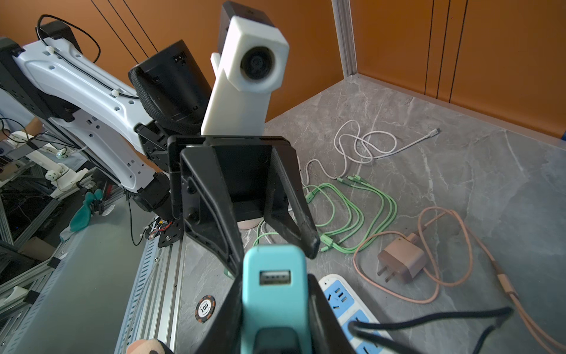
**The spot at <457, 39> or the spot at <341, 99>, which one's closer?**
I'd say the spot at <457, 39>.

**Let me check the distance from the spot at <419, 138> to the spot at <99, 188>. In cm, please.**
About 118.7 centimetres, straight-line.

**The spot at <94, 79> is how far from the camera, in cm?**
Close to 26.1 centimetres.

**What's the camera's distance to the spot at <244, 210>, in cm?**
The spot at <244, 210> sits about 17.3 centimetres away.

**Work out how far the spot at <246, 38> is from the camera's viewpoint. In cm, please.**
Roughly 10.2 centimetres from the viewpoint.

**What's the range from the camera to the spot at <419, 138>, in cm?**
Depth: 43.7 centimetres.

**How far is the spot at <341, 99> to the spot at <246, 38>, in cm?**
Best guess: 64.5 centimetres.

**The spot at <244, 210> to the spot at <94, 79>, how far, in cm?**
Just about 27.2 centimetres.

